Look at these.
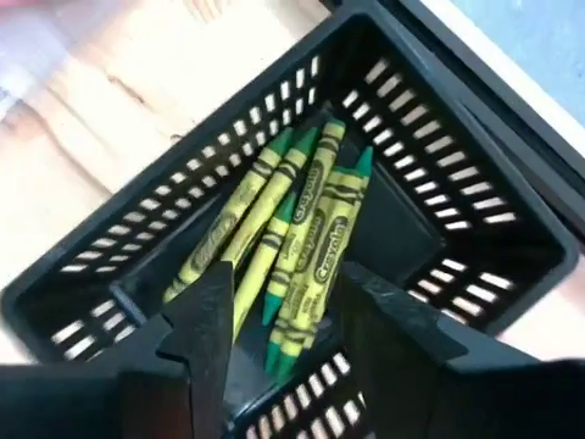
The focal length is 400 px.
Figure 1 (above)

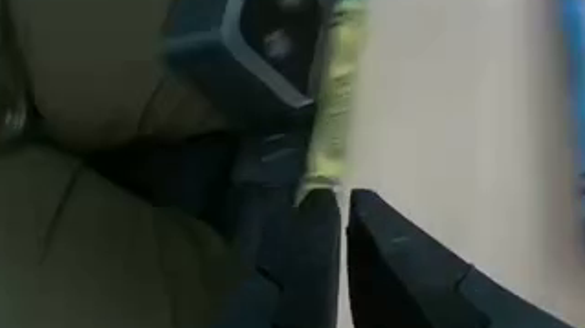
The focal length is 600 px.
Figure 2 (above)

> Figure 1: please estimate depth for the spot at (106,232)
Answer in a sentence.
The spot at (106,232) appears at a camera distance of 127 millimetres.
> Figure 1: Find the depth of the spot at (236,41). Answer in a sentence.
The z-distance from the camera to the spot at (236,41) is 178 millimetres.
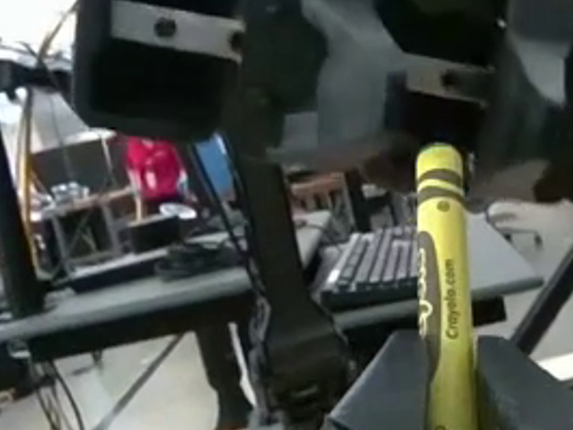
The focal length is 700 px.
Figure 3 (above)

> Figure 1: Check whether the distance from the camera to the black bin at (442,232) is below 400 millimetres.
Yes.
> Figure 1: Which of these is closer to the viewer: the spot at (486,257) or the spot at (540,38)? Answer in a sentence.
Between the spot at (486,257) and the spot at (540,38), the one closer to the camera is the spot at (486,257).
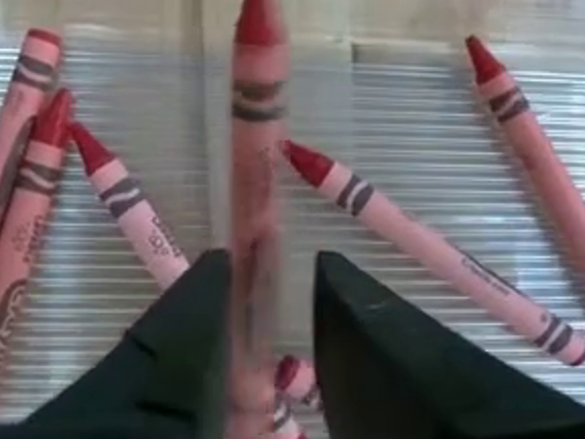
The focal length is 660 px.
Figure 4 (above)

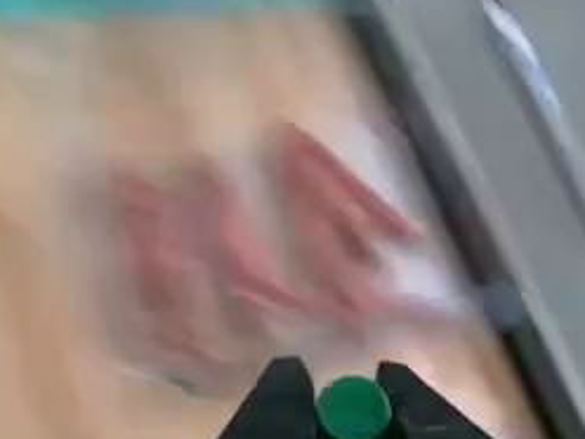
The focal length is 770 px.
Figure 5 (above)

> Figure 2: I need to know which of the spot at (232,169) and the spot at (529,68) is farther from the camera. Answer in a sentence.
Between the spot at (232,169) and the spot at (529,68), the more distant from the lens is the spot at (232,169).
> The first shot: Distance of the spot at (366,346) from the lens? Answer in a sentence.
The spot at (366,346) lies at roughly 89 millimetres from the camera.
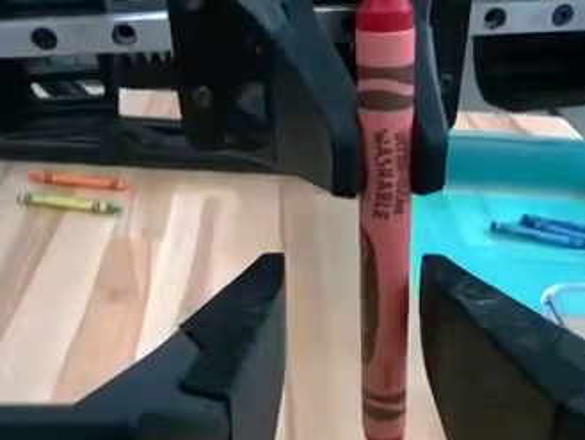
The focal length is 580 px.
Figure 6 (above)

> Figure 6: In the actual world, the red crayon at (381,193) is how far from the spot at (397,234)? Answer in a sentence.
Going straight from the red crayon at (381,193) to the spot at (397,234) covers 8 millimetres.
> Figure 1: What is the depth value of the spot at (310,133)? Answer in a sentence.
The distance between the camera and the spot at (310,133) comes out to 172 millimetres.
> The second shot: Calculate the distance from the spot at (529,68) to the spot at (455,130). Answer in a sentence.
The distance separating the spot at (529,68) and the spot at (455,130) is roughly 28 millimetres.
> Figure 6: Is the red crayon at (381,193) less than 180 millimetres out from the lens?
Yes.
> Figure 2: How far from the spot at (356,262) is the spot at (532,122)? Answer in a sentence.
The 3D distance between the spot at (532,122) and the spot at (356,262) comes to 93 millimetres.
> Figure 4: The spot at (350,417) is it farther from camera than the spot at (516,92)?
No.
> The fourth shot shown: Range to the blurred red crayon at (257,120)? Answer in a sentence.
Relative to the camera, the blurred red crayon at (257,120) sits at a depth of 163 millimetres.
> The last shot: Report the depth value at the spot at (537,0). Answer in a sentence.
Along the camera's viewing axis, the spot at (537,0) is 153 millimetres out.
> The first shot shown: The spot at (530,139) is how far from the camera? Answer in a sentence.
The spot at (530,139) is at a depth of 174 millimetres.
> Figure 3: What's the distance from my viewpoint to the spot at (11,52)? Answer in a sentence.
The camera is separated from the spot at (11,52) by 1118 millimetres.
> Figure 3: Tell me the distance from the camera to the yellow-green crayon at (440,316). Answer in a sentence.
Along the camera's viewing axis, the yellow-green crayon at (440,316) is 100 millimetres out.
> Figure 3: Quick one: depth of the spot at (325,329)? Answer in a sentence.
Along the camera's viewing axis, the spot at (325,329) is 619 millimetres out.
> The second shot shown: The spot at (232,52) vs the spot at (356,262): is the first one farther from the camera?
Yes.
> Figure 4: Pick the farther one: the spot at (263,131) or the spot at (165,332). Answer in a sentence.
Given the spot at (263,131) and the spot at (165,332), the farther one from the lens is the spot at (263,131).
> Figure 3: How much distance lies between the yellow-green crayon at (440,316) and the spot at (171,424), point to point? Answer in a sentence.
The yellow-green crayon at (440,316) and the spot at (171,424) sit about 3235 millimetres from each other.
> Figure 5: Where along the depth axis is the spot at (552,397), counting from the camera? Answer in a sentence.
The spot at (552,397) lies at roughly 411 millimetres from the camera.
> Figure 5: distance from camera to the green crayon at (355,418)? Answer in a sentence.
The distance between the lens and the green crayon at (355,418) is 90 millimetres.
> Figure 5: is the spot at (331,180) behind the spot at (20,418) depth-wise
Yes.
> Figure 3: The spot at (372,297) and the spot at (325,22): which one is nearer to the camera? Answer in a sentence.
Of the spot at (372,297) and the spot at (325,22), the lower depth value goes to the spot at (325,22).
